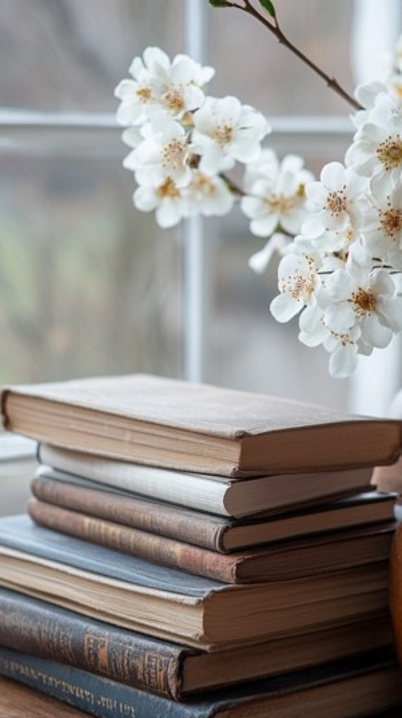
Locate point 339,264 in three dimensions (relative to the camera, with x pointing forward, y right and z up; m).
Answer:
(1.00, 0.10, 0.07)

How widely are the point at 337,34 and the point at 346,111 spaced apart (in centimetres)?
9

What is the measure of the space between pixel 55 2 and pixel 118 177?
189 mm

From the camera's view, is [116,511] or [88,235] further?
[88,235]

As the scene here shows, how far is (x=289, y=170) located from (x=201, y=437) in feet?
1.03

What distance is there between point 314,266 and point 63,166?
17.5 inches

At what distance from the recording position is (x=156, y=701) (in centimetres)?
95

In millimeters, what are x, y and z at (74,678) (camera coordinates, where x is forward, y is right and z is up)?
(1028, -96, -242)

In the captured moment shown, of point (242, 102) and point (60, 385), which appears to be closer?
point (60, 385)

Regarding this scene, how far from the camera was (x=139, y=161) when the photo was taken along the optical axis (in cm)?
108

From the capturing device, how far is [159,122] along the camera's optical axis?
1058mm

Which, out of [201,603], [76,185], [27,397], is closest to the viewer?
[201,603]

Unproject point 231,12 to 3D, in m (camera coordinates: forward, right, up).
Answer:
(1.43, 0.03, 0.38)

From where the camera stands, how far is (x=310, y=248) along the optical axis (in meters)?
1.00

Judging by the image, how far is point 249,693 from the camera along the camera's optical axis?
954 mm

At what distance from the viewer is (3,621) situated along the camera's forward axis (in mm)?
1077

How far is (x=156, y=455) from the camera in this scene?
3.32 feet

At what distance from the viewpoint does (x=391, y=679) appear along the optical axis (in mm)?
1040

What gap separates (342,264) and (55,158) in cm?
45

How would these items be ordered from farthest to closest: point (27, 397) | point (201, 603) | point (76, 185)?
point (76, 185) > point (27, 397) > point (201, 603)

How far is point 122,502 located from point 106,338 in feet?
1.30

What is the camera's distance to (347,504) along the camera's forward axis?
103 centimetres
